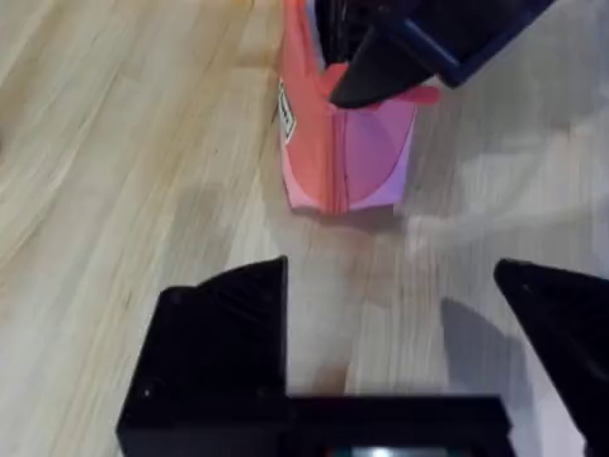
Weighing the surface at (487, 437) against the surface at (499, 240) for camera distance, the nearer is the surface at (487, 437).
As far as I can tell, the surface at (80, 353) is 11.1 in from the camera.
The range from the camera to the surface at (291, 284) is 11.7 in.
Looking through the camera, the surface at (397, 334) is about 11.1 in away.
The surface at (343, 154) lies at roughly 10.0 in from the camera.
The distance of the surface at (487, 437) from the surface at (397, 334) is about 7.2 in.
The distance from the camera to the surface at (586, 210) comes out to 12.3 in.
